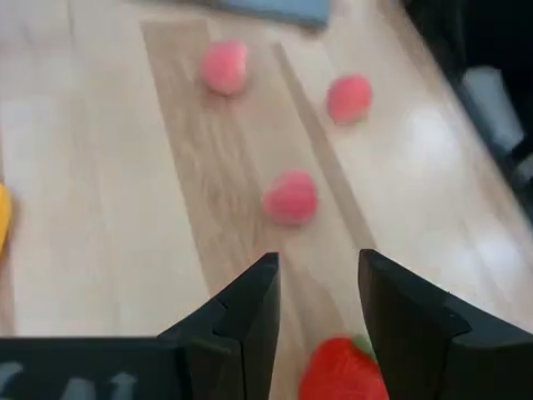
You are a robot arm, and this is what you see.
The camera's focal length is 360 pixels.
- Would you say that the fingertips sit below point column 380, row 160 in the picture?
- yes
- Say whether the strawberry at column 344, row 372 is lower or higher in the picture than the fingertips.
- lower
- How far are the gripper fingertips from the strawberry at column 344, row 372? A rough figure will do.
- 9 cm
